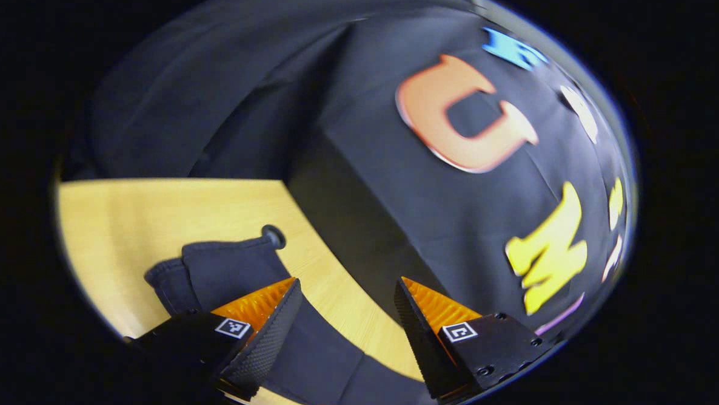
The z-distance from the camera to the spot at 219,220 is 9.2 inches.
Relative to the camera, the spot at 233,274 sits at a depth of 7.3 inches.
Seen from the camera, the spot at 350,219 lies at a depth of 15.3 inches.
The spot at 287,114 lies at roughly 15.2 inches from the camera.
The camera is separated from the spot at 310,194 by 16.1 inches.
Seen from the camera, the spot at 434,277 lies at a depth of 14.3 inches.
